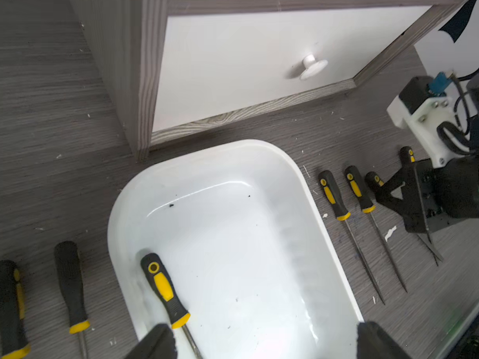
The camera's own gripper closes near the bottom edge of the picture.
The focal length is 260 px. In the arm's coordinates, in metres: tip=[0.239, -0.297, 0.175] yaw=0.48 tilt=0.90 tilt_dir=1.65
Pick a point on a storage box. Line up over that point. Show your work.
Storage box: at (244, 240)
Where the gripper would land: (184, 311)
Gap right in the image ≈ 0.055 m
Gap up in the image ≈ 0.060 m
Image right, in the arm's axes = (cos(yaw), sin(yaw)) = (cos(0.48), sin(0.48)) = (0.887, 0.462)
Image up, in the arm's axes = (-sin(yaw), cos(yaw)) = (-0.462, 0.887)
Move = gap right · image right + gap up · image up = 0.055 · (0.887, 0.462) + 0.060 · (-0.462, 0.887) = (0.021, 0.079) m
Target = tip + move = (0.239, -0.297) + (0.021, 0.079) = (0.260, -0.218) m
Distance to move = √(0.021² + 0.079²) = 0.082 m
Lined up before the move (within 0.02 m)? 0.082 ≥ 0.02, so no
